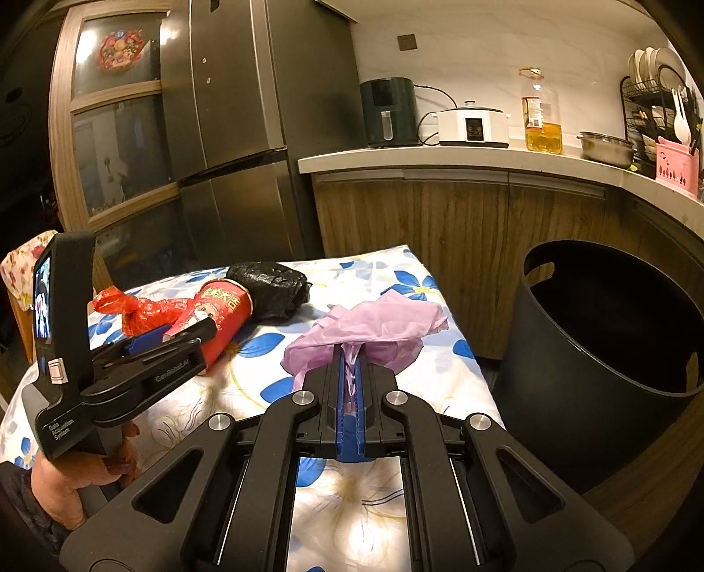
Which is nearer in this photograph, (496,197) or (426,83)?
(496,197)

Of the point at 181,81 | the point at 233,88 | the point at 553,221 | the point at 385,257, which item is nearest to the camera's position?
the point at 385,257

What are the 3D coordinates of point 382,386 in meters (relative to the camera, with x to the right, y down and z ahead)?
(0.012, 0.038, 0.089)

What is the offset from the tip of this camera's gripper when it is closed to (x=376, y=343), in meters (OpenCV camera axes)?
(0.011, -0.009, -0.014)

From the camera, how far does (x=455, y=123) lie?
28.85 inches

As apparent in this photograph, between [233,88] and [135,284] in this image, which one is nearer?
[233,88]

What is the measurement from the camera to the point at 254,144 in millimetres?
716

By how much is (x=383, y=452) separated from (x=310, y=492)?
100 mm

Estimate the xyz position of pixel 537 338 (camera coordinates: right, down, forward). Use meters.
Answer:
(0.121, 0.038, 0.138)

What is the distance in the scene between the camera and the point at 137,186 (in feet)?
3.066

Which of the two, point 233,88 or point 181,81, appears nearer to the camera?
point 233,88

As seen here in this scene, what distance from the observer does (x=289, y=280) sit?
0.268 metres

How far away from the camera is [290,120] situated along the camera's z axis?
74.4cm

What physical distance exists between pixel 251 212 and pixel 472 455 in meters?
0.929

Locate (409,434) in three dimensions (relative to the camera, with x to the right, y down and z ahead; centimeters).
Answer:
(1.7, 4.2, 6.3)

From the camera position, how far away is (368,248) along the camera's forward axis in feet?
2.847

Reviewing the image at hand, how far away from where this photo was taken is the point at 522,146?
78.6cm

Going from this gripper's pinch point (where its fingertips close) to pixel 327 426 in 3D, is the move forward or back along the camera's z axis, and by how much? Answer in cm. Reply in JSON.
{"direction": "back", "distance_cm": 5.7}

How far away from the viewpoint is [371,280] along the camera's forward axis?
37.6 cm

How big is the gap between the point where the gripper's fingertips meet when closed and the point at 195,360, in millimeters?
96

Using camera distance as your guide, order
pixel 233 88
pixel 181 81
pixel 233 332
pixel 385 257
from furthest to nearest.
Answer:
1. pixel 181 81
2. pixel 233 88
3. pixel 385 257
4. pixel 233 332

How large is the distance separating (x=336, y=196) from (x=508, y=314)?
2.185ft

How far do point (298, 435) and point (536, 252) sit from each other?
0.828 feet

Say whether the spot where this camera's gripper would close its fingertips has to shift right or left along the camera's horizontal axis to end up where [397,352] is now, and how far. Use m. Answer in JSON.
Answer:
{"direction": "right", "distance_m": 0.021}

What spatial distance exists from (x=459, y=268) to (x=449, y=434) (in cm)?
73.8

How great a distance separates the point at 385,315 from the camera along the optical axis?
4.82 inches

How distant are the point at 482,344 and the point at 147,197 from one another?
155.2cm
